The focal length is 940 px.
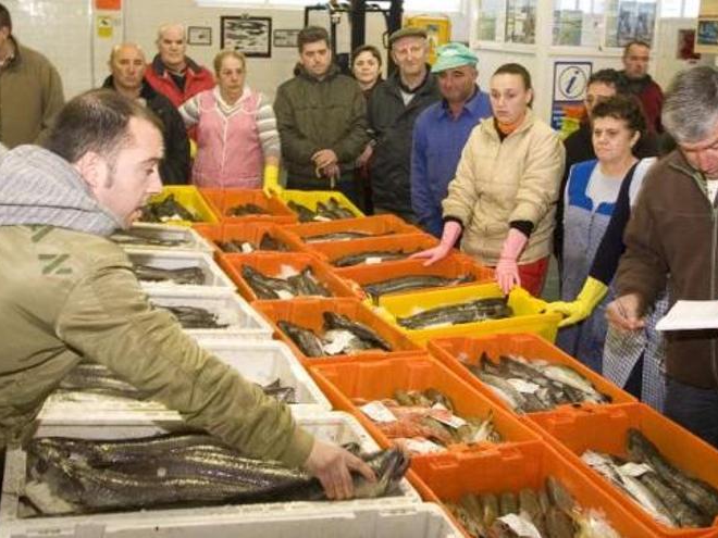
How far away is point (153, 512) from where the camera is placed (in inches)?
87.9

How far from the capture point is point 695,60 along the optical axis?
863cm

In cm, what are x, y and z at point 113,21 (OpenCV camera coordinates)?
(-257, -260, 991)

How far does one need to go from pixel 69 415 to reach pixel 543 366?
1892 millimetres

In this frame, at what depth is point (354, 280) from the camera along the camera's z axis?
4706 millimetres

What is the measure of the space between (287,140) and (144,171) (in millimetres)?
4479

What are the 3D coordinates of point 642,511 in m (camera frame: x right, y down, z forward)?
(0.75, 0.65, 2.48)

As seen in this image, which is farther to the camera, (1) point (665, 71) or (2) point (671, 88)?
(1) point (665, 71)

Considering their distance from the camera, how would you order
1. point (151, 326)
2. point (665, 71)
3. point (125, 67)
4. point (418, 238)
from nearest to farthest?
1. point (151, 326)
2. point (418, 238)
3. point (125, 67)
4. point (665, 71)

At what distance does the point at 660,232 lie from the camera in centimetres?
314

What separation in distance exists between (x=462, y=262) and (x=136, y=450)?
2634 millimetres

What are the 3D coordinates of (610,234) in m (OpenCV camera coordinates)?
(1.01, -0.14, 3.74)

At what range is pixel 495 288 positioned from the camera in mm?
4463

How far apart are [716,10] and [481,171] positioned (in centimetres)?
337

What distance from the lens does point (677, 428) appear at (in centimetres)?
307

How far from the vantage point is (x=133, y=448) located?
8.42ft

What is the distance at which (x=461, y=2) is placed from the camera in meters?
11.8

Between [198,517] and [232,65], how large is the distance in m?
4.38

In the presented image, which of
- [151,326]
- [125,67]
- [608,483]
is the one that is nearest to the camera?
[151,326]

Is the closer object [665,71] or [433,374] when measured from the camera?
[433,374]

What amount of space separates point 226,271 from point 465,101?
5.75 ft

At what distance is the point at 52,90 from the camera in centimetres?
607
